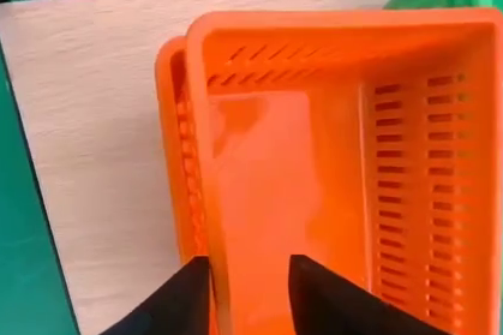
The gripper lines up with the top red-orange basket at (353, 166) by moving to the right.
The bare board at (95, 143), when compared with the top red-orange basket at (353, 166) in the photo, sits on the left.
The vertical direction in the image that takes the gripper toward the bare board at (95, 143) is up.
